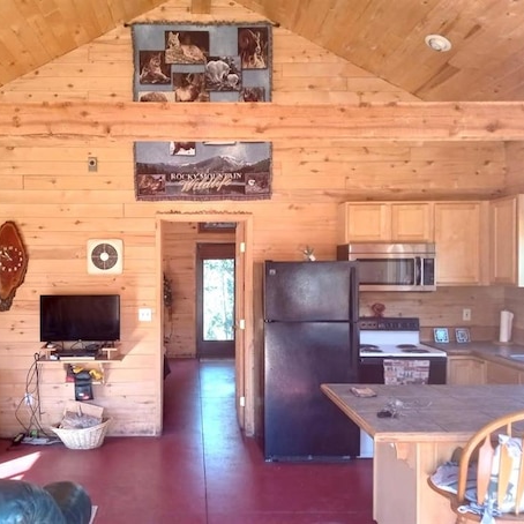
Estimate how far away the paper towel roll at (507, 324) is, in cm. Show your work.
Opposite edges: (507, 309), (505, 342)
Actual size: about 29.5 cm
Size in the image = sqrt((507 - 505)^2 + (342 - 309)^2) = 33 px
Focal length: about 490 px
Depth = focal length * actual size / size in the image = 490 * 29.5 / 33 = 438.0 cm
